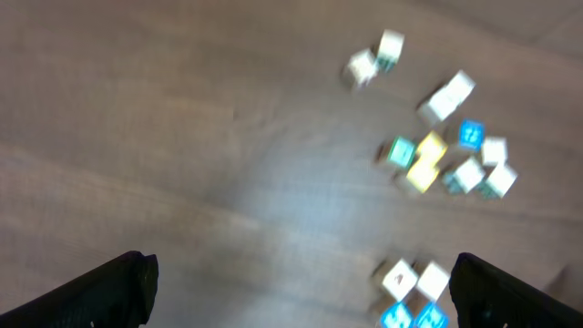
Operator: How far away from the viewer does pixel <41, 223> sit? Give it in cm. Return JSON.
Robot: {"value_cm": 31.7}
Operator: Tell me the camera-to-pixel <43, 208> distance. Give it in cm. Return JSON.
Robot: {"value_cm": 32.0}
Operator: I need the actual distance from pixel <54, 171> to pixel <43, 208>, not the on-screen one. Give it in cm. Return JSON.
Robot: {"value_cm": 4.1}
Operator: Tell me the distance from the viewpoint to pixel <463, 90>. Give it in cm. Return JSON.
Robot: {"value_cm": 39.8}
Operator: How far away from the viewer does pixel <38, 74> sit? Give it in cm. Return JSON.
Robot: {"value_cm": 34.7}
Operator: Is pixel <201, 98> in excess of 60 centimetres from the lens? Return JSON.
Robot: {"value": false}
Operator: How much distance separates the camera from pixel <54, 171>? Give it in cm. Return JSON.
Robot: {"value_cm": 32.9}
